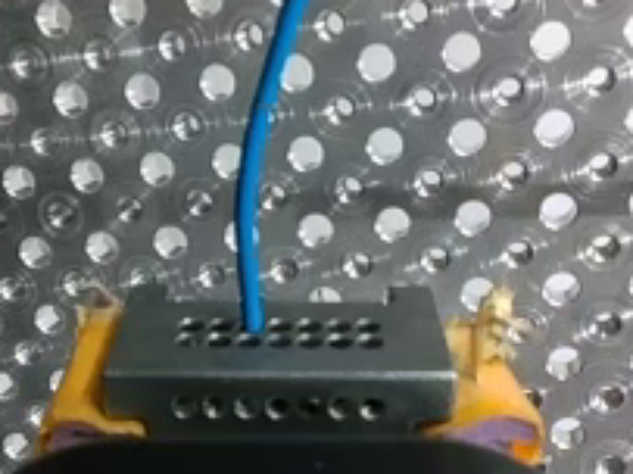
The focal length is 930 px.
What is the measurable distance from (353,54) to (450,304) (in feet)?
0.225

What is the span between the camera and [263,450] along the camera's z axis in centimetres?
8.6

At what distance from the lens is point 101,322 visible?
0.430 feet

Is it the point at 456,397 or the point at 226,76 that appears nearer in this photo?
the point at 456,397

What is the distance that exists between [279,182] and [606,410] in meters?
0.104

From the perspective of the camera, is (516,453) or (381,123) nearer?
(516,453)

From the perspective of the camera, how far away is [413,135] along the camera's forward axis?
0.233 metres

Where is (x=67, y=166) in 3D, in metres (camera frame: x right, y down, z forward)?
(-0.067, -0.019, 0.250)

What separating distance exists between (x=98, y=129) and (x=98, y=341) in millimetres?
129

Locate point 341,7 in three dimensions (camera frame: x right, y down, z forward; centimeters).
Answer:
(0.6, -5.4, 22.6)

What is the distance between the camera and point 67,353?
267mm

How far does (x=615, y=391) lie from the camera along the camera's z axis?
0.243m

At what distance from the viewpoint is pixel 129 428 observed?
117 mm

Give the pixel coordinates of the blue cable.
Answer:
(257, 135)

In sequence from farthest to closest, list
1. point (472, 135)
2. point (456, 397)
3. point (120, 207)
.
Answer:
point (120, 207) > point (472, 135) > point (456, 397)

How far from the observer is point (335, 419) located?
11.7 centimetres

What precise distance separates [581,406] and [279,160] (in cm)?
10.2

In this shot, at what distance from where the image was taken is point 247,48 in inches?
9.19
